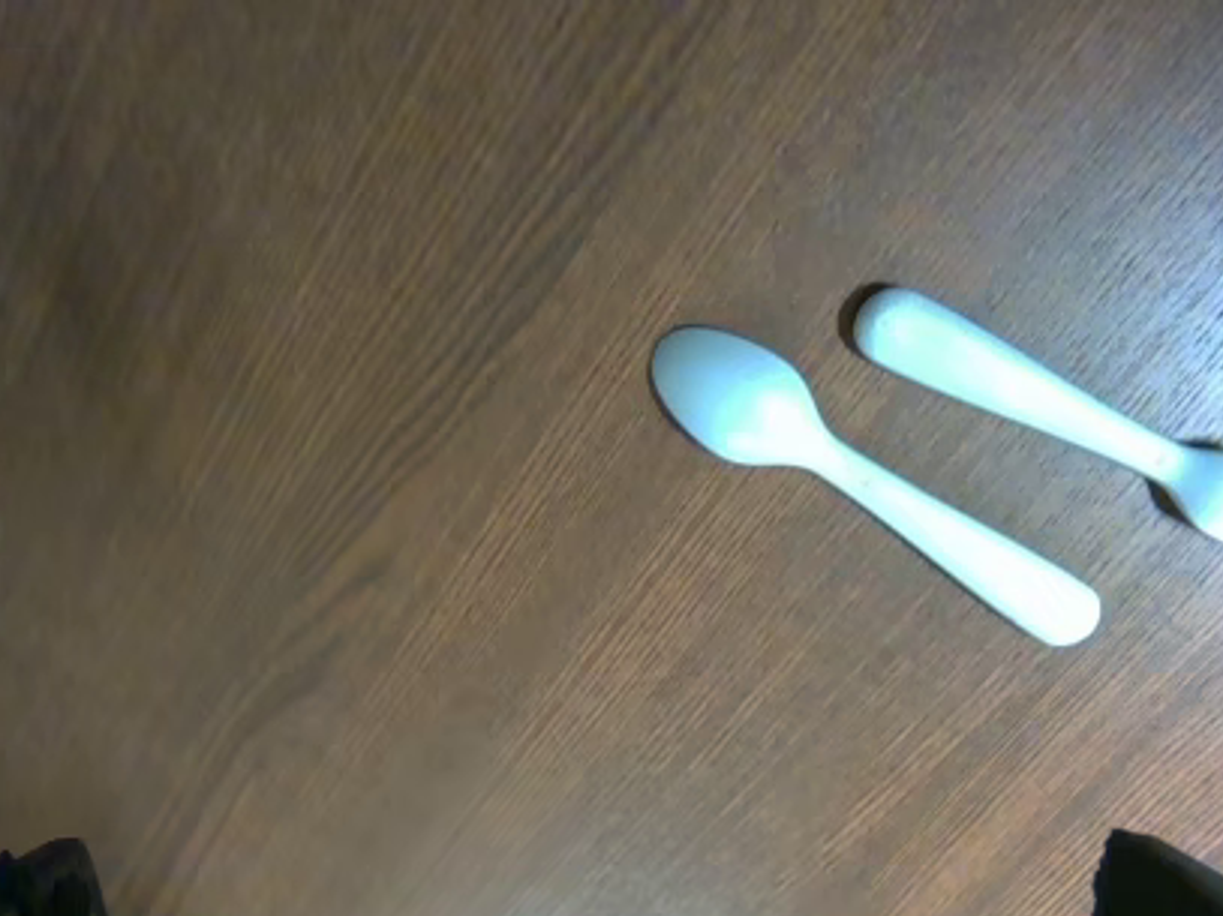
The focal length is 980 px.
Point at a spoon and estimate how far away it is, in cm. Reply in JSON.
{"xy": [734, 391], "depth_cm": 28.2}
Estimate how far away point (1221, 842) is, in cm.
32.7
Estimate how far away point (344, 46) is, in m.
0.271
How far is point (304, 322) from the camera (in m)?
0.299
